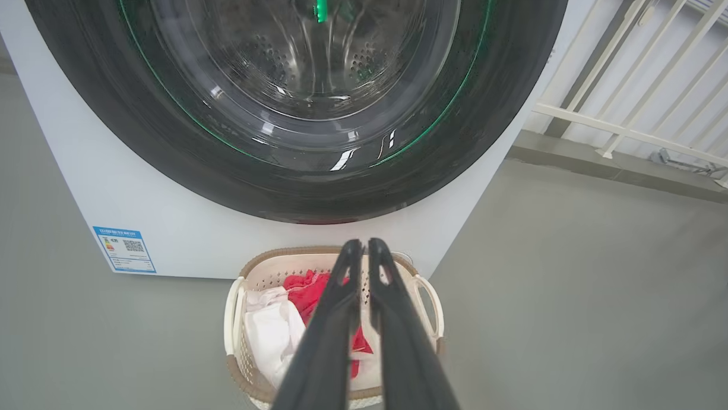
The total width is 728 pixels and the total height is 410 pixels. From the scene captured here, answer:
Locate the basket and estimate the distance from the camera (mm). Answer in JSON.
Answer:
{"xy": [234, 301], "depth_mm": 378}

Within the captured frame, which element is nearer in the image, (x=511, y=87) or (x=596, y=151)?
(x=511, y=87)

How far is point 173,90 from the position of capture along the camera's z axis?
0.977ft

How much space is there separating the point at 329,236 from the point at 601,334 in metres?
0.671

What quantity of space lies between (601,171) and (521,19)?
54.36 inches

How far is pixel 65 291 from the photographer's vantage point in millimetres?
463

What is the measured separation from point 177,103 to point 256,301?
0.276 m

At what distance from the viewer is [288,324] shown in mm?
380

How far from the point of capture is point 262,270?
0.452 metres

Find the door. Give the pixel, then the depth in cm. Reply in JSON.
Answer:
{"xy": [163, 112], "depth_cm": 29.8}

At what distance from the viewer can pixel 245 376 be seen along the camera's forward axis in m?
0.333

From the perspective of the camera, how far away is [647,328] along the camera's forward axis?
68.9 centimetres

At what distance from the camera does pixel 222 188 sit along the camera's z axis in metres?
0.354

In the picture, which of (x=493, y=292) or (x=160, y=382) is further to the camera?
(x=493, y=292)

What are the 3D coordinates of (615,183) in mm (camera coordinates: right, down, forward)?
(1123, -94, 1258)

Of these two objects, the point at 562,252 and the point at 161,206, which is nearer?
the point at 161,206

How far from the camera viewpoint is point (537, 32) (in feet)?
0.866

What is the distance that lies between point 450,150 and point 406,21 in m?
0.152

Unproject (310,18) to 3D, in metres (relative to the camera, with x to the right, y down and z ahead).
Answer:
(-0.059, -0.207, 0.314)
